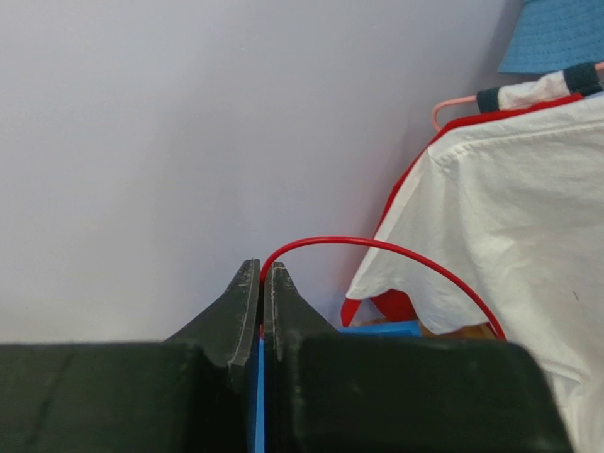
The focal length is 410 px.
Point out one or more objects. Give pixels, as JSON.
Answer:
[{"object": "thin red wire", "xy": [392, 248]}]

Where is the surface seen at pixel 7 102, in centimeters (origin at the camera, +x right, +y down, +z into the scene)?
(-24.3, -10.3, 31.0)

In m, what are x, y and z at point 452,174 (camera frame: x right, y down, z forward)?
(0.124, -0.044, 0.353)

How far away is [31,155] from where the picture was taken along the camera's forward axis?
344 millimetres

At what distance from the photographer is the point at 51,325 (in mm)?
512

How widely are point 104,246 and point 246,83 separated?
0.246m

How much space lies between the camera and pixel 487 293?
15.81 inches

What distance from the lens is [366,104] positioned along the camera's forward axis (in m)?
0.384

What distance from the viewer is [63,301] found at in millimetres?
483

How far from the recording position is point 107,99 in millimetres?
327

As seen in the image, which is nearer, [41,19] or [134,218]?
[41,19]

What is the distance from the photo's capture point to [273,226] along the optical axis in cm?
46.7

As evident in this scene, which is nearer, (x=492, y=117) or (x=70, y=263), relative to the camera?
(x=492, y=117)

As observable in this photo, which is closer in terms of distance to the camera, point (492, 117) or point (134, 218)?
point (492, 117)

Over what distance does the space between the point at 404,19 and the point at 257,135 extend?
0.157m

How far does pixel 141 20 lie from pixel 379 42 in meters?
0.193

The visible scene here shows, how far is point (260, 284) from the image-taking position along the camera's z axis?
115mm

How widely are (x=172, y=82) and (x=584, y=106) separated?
0.295 metres
